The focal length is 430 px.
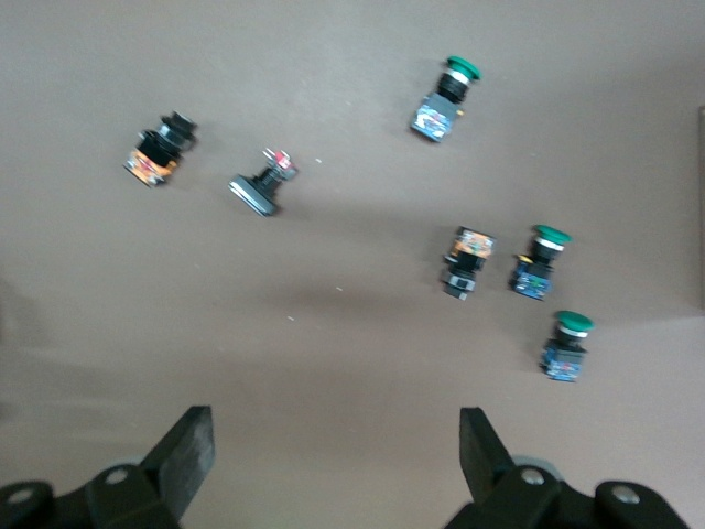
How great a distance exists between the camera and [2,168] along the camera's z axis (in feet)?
1.465

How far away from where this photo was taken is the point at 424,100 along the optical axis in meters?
0.419

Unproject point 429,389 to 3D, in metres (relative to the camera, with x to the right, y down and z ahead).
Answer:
(0.090, 0.151, 0.522)

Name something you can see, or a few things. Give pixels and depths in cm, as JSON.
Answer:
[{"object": "green-capped push-buttons", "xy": [542, 266], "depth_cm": 45.9}]

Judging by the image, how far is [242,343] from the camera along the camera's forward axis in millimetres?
503

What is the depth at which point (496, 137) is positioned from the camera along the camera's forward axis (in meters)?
0.444

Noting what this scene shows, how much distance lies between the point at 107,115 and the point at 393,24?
0.304 m

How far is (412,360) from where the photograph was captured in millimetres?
512

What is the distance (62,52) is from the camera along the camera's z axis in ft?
1.371

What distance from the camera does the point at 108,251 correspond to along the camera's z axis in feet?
1.549

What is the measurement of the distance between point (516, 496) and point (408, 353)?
41.5cm

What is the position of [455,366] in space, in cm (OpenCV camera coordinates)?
(12.1, 12.1, 51.4)

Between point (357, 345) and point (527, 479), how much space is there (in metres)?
0.407

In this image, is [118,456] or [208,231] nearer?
[208,231]

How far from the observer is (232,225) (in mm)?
466

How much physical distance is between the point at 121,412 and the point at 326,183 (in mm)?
383

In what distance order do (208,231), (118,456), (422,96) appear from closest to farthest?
(422,96) → (208,231) → (118,456)

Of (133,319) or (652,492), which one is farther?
(133,319)
